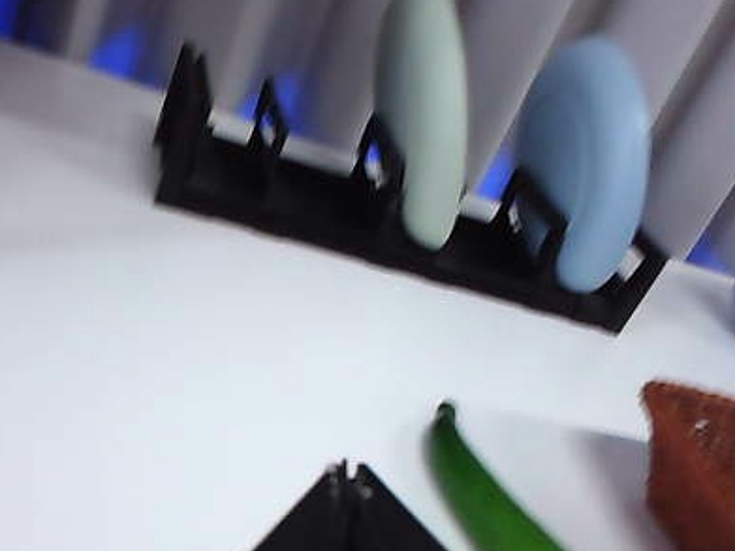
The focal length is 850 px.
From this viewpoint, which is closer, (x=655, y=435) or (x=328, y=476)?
(x=328, y=476)

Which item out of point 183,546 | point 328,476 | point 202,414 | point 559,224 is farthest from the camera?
point 559,224

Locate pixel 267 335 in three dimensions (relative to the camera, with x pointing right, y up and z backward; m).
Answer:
(-0.058, -0.035, -0.496)

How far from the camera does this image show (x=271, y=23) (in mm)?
770

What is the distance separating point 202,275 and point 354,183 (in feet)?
0.716

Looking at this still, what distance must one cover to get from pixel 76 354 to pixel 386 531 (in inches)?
13.32

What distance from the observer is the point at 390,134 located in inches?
25.75

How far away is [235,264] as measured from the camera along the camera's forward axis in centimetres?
55.4

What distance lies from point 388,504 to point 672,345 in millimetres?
708

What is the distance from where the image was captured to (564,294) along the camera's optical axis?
703 millimetres

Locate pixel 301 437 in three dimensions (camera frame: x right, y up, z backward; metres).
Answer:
(-0.033, -0.082, -0.429)

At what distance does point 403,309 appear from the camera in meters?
0.599

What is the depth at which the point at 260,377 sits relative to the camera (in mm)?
458

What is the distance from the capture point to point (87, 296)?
0.454 meters

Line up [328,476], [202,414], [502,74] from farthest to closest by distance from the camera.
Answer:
[502,74]
[202,414]
[328,476]

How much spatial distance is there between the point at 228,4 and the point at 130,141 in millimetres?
175

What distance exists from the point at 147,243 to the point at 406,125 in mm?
199

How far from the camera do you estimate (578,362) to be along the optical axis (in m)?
0.649

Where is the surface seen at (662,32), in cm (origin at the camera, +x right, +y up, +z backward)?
(29.2, 24.0, -87.2)

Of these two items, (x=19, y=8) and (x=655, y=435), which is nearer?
(x=655, y=435)

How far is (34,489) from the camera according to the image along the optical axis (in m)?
0.331

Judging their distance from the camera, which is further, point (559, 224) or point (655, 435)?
point (559, 224)

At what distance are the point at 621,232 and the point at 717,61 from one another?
0.387m
